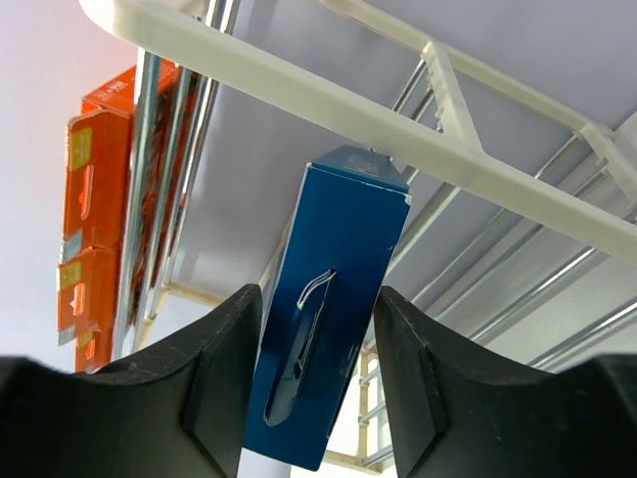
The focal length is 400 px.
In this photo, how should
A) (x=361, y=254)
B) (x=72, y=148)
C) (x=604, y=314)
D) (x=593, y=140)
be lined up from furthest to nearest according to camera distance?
1. (x=593, y=140)
2. (x=604, y=314)
3. (x=72, y=148)
4. (x=361, y=254)

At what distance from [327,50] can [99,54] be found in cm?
20.9

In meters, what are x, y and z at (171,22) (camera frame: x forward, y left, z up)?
(0.169, 0.062, 0.092)

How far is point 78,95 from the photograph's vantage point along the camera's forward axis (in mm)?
392

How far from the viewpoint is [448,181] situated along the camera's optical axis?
203mm

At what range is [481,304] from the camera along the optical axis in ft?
1.475

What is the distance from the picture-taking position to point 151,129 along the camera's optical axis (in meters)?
0.214

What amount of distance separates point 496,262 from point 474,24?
0.780 ft

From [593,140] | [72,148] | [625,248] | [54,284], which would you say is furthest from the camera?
[54,284]

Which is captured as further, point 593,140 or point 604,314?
point 593,140

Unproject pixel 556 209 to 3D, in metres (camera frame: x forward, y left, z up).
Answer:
(0.210, -0.125, 0.016)

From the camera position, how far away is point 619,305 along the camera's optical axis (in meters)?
0.297

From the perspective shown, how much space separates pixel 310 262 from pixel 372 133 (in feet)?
0.290

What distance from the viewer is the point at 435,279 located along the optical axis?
52.2 centimetres

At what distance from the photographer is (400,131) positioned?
0.620 feet

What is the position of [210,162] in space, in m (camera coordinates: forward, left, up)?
(0.439, 0.118, 0.084)

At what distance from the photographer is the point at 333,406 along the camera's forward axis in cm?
14.2

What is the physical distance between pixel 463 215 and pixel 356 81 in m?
0.196

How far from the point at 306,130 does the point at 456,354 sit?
0.351m

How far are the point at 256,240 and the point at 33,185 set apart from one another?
27.3cm

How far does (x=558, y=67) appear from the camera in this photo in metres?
0.340

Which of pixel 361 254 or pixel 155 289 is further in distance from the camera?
pixel 155 289
